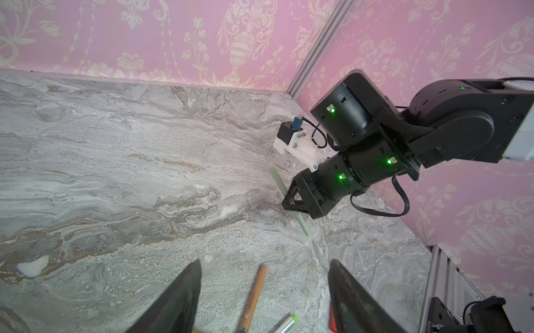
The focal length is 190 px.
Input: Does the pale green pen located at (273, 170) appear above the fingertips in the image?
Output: Yes.
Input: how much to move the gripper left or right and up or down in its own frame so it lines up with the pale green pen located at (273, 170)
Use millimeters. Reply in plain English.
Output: In the end effector's frame, pointing the fingers straight at the pale green pen located at (273, 170) calls for a shift of 21 mm to the right and 129 mm down.
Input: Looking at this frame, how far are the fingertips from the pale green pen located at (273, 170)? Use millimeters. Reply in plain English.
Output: The pale green pen located at (273, 170) is 357 mm away.
